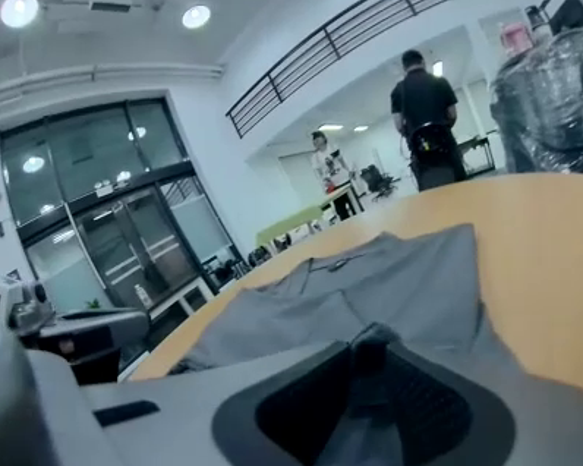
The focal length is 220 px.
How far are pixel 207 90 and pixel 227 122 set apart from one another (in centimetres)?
98.7

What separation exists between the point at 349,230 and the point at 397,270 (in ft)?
1.170

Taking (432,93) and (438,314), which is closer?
(438,314)

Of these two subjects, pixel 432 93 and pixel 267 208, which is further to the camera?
pixel 267 208

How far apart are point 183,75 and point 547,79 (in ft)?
20.922

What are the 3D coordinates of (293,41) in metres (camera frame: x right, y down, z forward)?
(-0.218, -3.825, 3.766)

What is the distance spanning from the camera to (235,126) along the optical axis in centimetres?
548.9

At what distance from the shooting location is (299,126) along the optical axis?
4.921 metres

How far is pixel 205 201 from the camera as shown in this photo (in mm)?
5085

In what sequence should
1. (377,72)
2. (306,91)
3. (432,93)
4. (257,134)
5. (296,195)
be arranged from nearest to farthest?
(432,93)
(377,72)
(306,91)
(257,134)
(296,195)

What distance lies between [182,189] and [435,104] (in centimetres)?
492.7

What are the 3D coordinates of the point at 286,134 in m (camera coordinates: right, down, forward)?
(-0.199, -2.297, 5.061)

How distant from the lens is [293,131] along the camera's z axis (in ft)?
16.688

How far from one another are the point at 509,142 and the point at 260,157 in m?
5.819

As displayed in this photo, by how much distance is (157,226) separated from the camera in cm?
422.4

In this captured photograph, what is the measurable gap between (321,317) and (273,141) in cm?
539.9

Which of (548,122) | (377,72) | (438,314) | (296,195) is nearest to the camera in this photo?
(438,314)

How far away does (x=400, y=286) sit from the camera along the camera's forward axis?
0.215m

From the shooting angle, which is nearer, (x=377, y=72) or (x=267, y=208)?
(x=377, y=72)

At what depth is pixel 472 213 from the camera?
286 millimetres

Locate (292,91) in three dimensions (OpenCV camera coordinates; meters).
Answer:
(-0.128, -2.879, 4.204)

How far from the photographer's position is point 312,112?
4.250 metres

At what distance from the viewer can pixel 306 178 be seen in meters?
7.161
